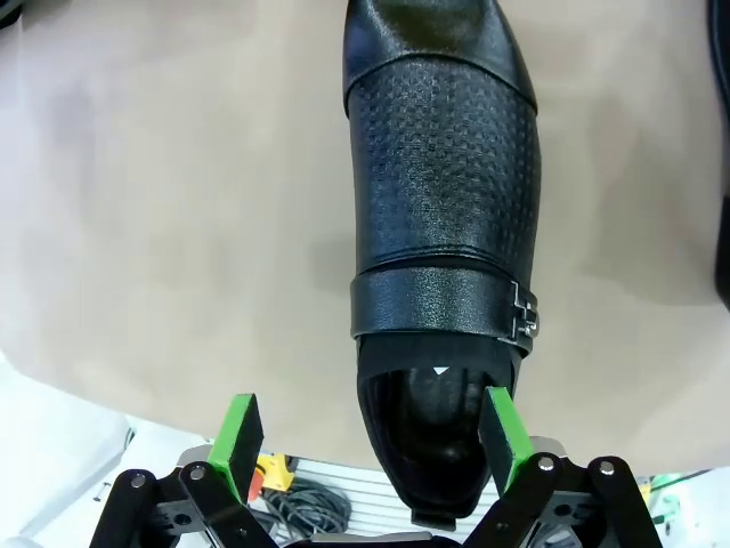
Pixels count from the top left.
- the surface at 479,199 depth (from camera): 14.5 centimetres
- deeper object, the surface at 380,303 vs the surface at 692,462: the surface at 692,462
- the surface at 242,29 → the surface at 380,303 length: 16.3 centimetres
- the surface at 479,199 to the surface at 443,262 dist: 2.7 centimetres
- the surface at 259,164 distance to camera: 22.1 centimetres
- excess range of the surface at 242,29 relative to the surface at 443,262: 4.3 centimetres
